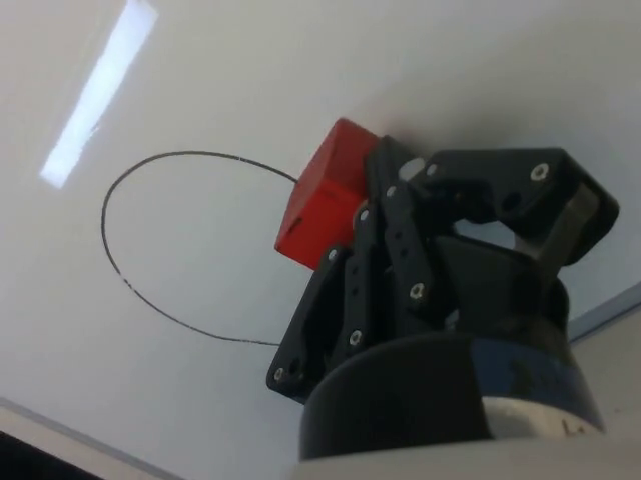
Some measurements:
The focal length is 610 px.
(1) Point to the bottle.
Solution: no bottle in this image
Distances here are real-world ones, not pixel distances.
(2) How far are the spot at column 578, row 94 and the spot at column 616, row 269 from each other? Roughly is fine.
Solution: 4 in
